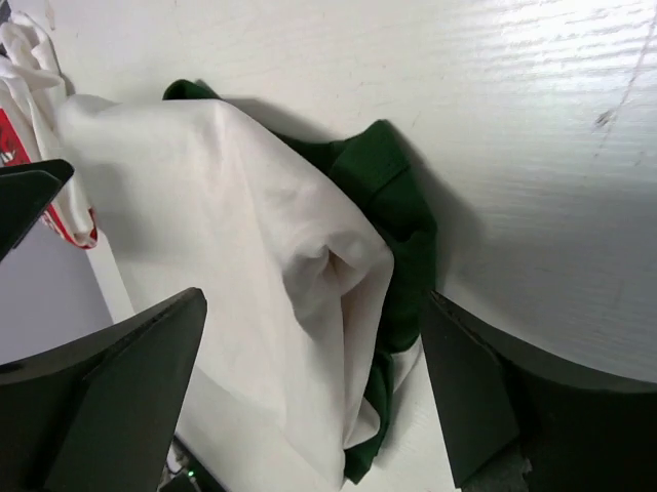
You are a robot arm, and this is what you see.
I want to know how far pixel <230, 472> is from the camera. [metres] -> about 0.566 metres
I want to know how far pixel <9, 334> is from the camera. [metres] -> about 0.705 metres
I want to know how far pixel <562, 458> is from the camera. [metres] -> about 0.062 metres
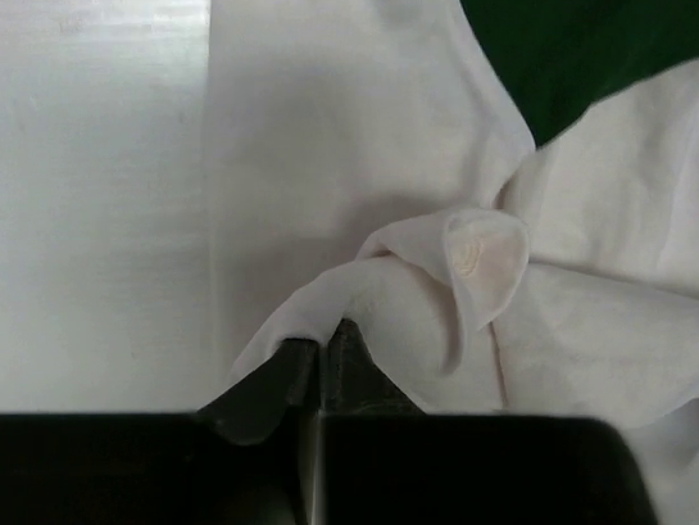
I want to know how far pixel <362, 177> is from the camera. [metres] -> about 0.185 metres
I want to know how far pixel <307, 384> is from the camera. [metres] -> about 0.094 metres
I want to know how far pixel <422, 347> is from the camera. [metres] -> about 0.178 metres
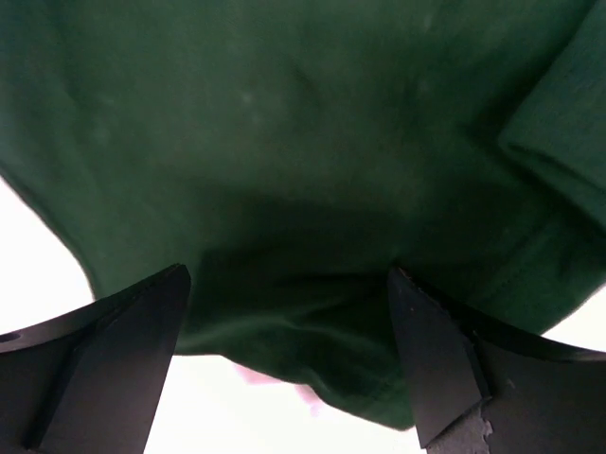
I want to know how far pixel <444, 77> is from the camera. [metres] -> about 0.115 metres
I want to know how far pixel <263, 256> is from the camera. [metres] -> about 0.152 metres
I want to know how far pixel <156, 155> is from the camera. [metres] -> about 0.146 metres
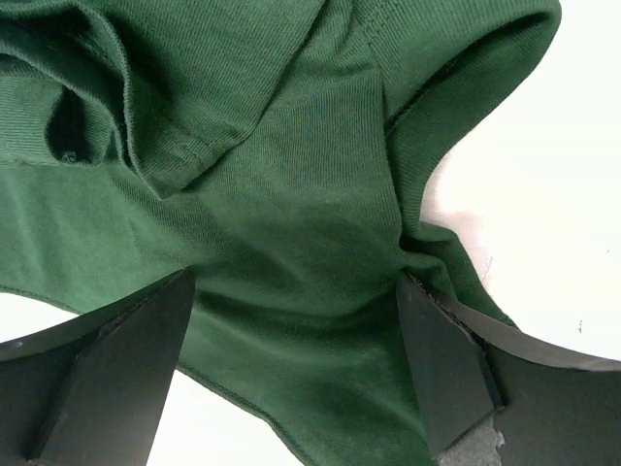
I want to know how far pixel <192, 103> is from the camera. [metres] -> about 0.122 metres
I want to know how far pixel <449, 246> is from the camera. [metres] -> about 0.133 metres
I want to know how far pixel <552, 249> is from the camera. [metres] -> about 0.133 metres
